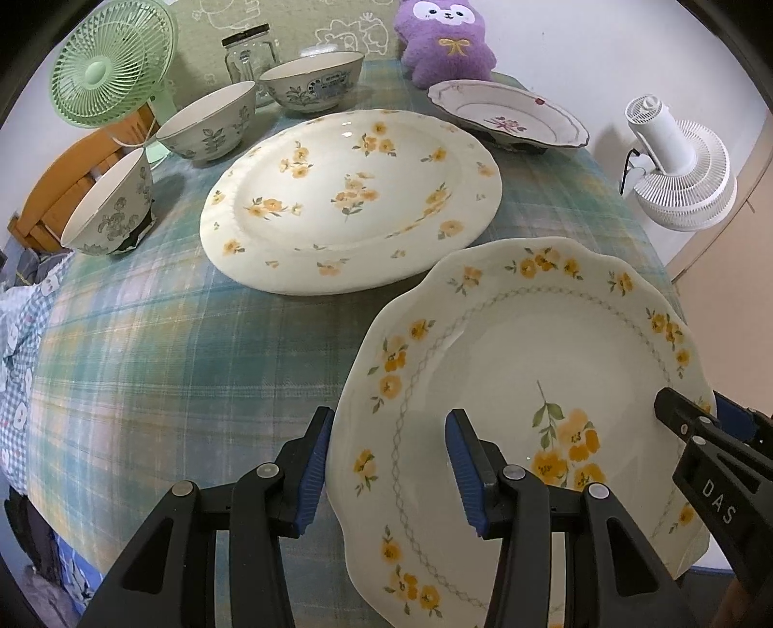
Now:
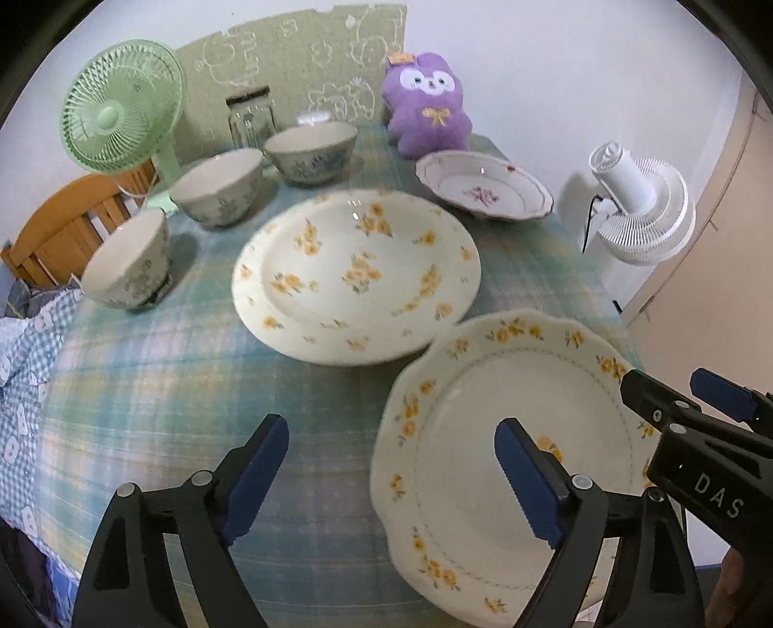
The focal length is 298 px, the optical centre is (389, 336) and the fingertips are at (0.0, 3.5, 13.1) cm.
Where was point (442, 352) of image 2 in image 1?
[444, 284]
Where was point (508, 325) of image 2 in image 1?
[536, 254]
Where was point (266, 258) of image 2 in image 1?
[244, 182]
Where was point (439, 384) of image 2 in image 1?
[438, 327]
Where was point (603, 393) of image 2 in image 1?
[652, 358]
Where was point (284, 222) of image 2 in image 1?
[271, 146]
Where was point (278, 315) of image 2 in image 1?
[243, 239]
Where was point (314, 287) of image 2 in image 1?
[297, 211]
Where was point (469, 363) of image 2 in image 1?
[482, 302]
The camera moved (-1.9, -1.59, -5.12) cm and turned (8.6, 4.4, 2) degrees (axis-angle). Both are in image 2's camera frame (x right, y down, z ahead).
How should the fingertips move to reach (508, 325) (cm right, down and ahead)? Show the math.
In image 1: (536, 254)
Lens distortion: too large to triangulate
Depth ≈ 20.0 cm
Right of the camera ≈ 8.5 cm
Down from the camera ≈ -0.8 cm
Offset = (right, down, depth) - fingertips = (8.5, -0.8, 20.0) - (0.0, 3.5, 13.1) = (8.5, -4.3, 6.9) cm
Between the fingers? no
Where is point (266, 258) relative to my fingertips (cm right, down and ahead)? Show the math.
In image 1: (244, 182)
Lens distortion: too large to triangulate
Depth ≈ 24.0 cm
Right of the camera ≈ -10.8 cm
Down from the camera ≈ -6.9 cm
Offset = (right, down, depth) - fingertips = (-10.8, -6.9, 24.0) - (0.0, 3.5, 13.1) = (-10.8, -10.4, 10.9) cm
Between the fingers? no
